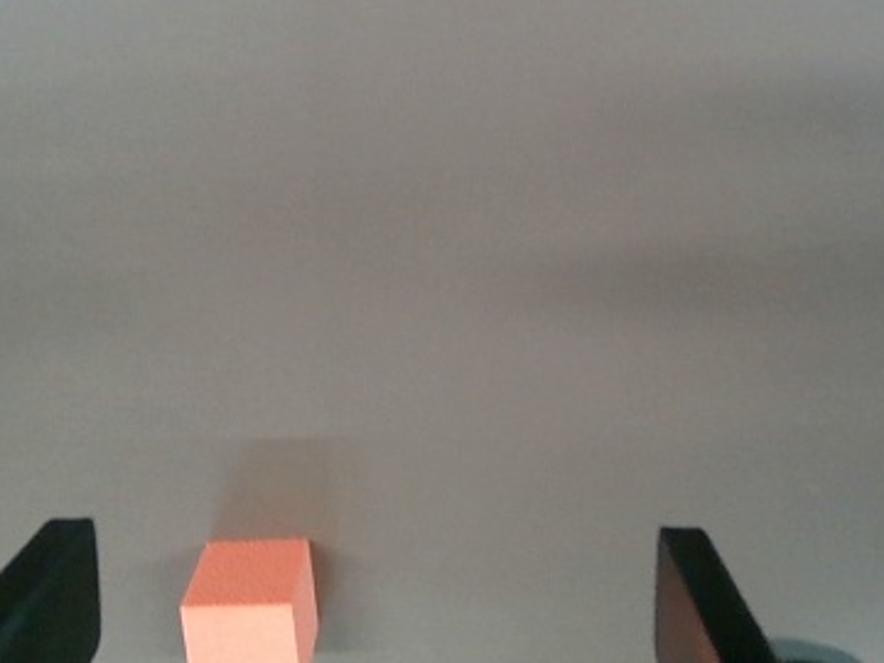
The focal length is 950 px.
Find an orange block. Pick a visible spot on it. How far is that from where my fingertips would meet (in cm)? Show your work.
Where the fingertips would meet: pixel (385, 543), depth ≈ 16.4 cm
Orange block: pixel (249, 610), depth ≈ 50.3 cm
Forward = object depth - fingertip depth = 50.3 - 16.4 = 33.9 cm
Right of the fingertips ≈ -9.5 cm
Down from the fingertips ≈ 16.0 cm
Total distance = sqrt(forward^2 + right^2 + down^2) = sqrt(33.9^2 + (-9.5)^2 + 16.0^2) = 38.7 cm
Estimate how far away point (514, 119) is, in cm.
48.8
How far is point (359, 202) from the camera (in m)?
0.50
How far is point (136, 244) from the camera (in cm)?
50.5
